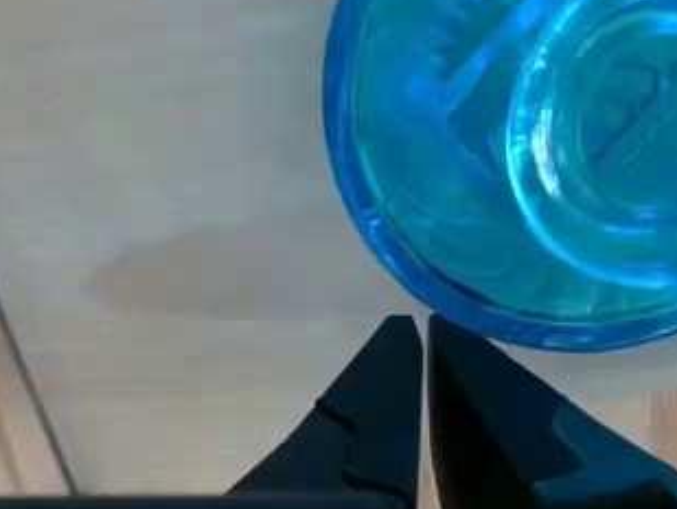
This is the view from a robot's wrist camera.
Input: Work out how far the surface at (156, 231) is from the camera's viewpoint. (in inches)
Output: It's about 7.0 in away.
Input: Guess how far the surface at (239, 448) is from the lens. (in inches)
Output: Approximately 7.8 in.
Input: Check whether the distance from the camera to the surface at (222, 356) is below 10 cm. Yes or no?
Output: No.
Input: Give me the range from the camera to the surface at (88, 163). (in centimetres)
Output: The depth is 17.1 cm.
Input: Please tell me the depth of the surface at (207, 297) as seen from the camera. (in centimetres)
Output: Approximately 18.3 cm.
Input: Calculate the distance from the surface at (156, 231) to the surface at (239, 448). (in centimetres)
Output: It comes to 6.5 cm.
